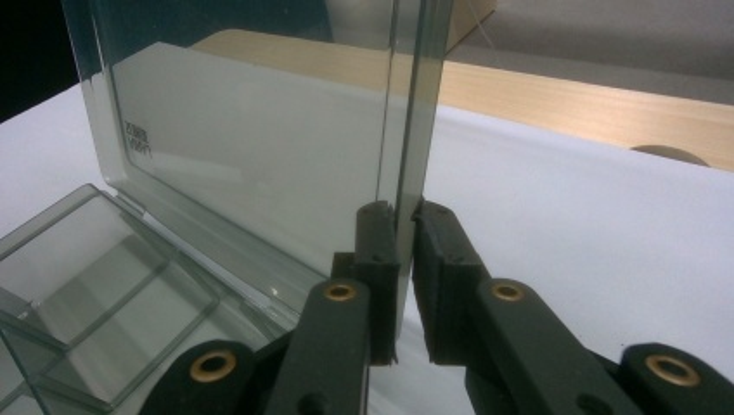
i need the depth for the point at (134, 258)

21.8 centimetres or so.

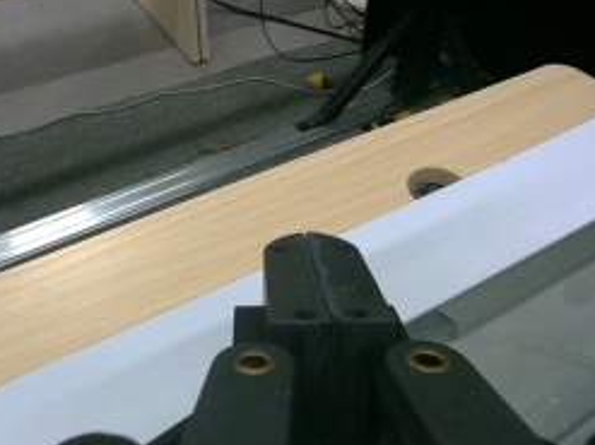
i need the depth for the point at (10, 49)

165.2 centimetres or so.

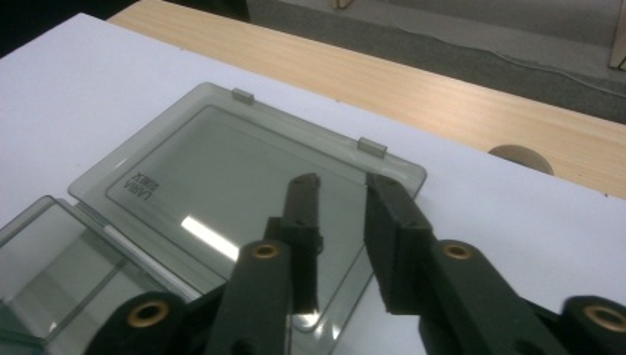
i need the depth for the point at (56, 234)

23.1 centimetres or so.

